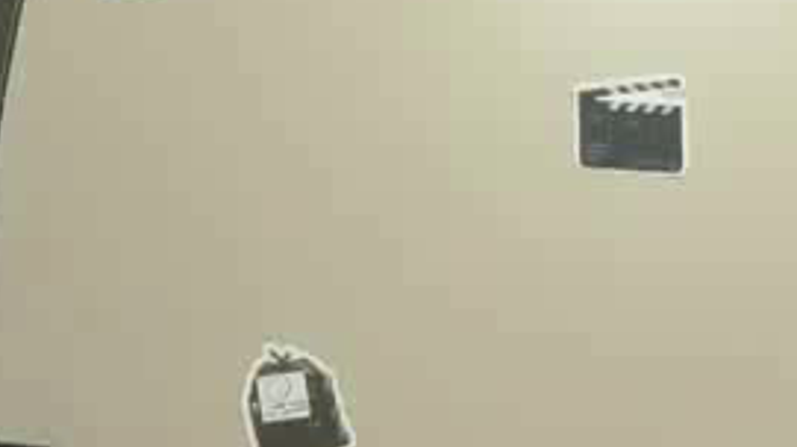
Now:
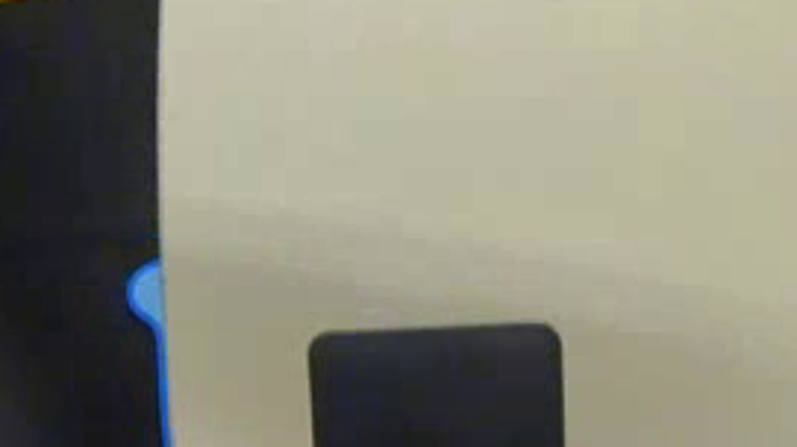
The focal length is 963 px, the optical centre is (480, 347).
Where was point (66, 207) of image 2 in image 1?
out of view
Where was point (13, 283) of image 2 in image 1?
out of view
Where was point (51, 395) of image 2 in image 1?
out of view
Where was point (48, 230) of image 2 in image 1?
out of view
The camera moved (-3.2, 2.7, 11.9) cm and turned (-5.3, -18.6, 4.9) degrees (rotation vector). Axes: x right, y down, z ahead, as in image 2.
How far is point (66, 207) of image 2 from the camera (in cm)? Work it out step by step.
Match in image 1: out of view, so can't triangulate
Depth by eye ≈ 74.0 cm
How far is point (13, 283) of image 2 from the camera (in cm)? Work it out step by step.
Match in image 1: out of view, so can't triangulate
Depth by eye ≈ 74.1 cm
